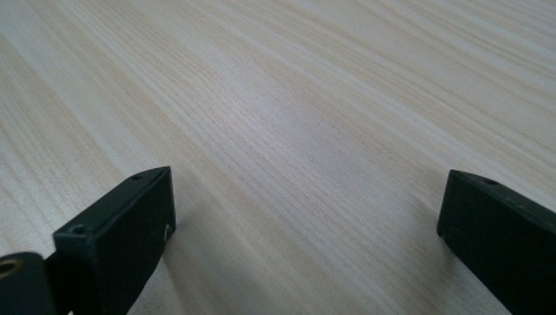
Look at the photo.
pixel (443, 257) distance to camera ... 9.4 cm
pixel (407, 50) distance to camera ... 13.6 cm
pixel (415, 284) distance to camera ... 9.0 cm
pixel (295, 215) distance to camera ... 10.1 cm
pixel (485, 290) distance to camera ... 8.9 cm
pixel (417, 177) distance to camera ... 10.7 cm
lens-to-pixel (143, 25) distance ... 14.6 cm
